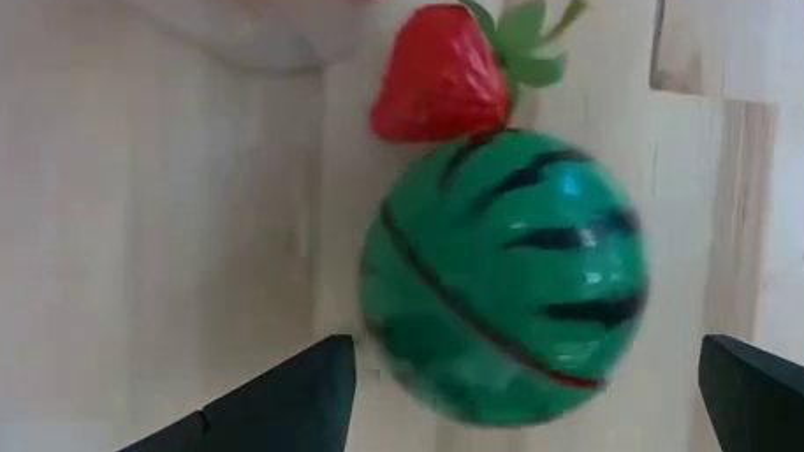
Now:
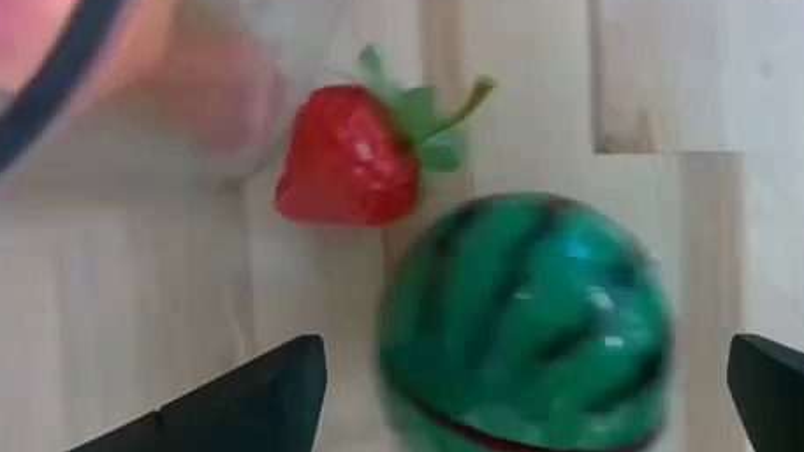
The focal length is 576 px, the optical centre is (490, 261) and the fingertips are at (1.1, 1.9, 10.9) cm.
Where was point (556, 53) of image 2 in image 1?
out of view
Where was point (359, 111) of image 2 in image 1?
[463, 32]
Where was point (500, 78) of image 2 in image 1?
out of view
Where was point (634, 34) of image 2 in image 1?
out of view
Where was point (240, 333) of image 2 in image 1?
[304, 220]
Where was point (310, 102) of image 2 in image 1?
[416, 17]
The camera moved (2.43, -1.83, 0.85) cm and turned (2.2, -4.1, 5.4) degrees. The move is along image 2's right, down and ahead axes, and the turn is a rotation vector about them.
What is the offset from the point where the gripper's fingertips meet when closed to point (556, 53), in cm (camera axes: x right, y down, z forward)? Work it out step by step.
Match in image 1: out of view, so can't triangulate
Depth ~ 14.9 cm
Right of the camera = (x - centre x) * depth / focal length = (556 - 490) * 14.9 / 576 = 1.7 cm
Down from the camera = (y - centre y) * depth / focal length = (53 - 261) * 14.9 / 576 = -5.4 cm
Offset = (right, down, depth) - fingertips = (1.7, -5.4, 14.9) - (1.1, 1.9, 10.9) = (0.6, -7.3, 4.0) cm
If I closed now, would that point be between the fingertips? no
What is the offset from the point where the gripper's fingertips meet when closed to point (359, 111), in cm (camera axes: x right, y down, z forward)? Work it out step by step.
Match in image 1: (463, 32)
Lens distortion: small
With the camera's turn undone = (463, 32) rotated by (-2.2, 4.1, -5.4) degrees = (484, 59)
Disparity in x = 484 - 359 = 125 px
Pixels from centre = 484 - 490 = -6 px
Depth = (focal length * move right - pixels from centre * move ahead) / disparity = (576 * 2.43 - (-6) * 0.85) / 125 = (1399.68 - (-5.1)) / 125 = 1404.78 / 125 = 11.2 cm
Right of the camera = (x - centre x) * depth / focal length = (359 - 490) * 11.2 / 576 = -2.5 cm
Down from the camera = (y - centre y) * depth / focal length = (111 - 261) * 11.2 / 576 = -2.9 cm
Offset = (right, down, depth) - fingertips = (-2.5, -2.9, 11.2) - (1.1, 1.9, 10.9) = (-3.6, -4.8, 0.3) cm
If I closed now, would that point be between the fingertips? no
